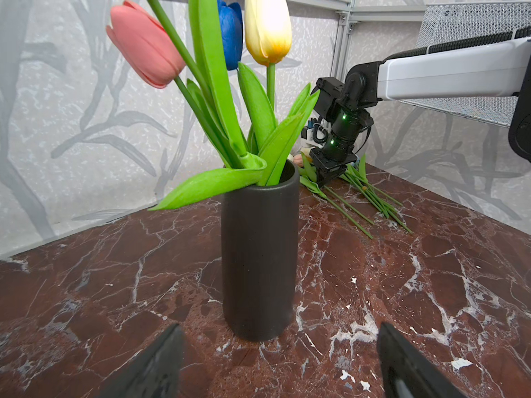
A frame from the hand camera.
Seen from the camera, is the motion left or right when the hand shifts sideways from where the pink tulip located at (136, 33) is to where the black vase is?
Right

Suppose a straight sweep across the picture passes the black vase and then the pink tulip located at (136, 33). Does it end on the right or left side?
Left

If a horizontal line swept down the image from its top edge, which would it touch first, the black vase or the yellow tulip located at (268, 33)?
The yellow tulip

